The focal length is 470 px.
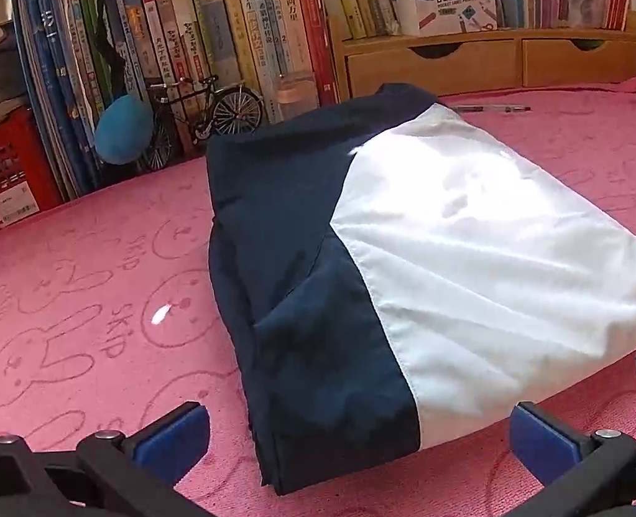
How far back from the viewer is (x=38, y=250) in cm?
42.5

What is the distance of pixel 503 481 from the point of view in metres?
0.157

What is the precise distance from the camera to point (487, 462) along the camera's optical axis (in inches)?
6.55

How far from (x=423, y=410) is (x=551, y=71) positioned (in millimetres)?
586

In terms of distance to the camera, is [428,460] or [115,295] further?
[115,295]

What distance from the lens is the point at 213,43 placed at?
532 millimetres

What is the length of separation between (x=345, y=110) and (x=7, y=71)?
16.71 inches

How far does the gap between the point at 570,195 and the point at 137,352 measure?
287 millimetres

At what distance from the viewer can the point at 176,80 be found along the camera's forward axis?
522 millimetres

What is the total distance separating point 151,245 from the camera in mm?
375

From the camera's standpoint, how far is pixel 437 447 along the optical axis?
0.582 feet

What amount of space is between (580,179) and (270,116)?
0.376 meters

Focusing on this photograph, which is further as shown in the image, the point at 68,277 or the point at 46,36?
the point at 46,36

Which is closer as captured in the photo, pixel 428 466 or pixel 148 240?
pixel 428 466

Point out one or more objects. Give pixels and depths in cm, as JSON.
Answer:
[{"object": "books", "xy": [240, 28], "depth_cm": 52.1}]

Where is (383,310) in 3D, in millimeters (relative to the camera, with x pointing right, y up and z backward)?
(26, -21, -185)

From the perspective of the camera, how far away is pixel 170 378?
241mm

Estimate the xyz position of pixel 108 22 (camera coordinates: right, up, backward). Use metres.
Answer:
(-0.251, 0.280, -0.456)
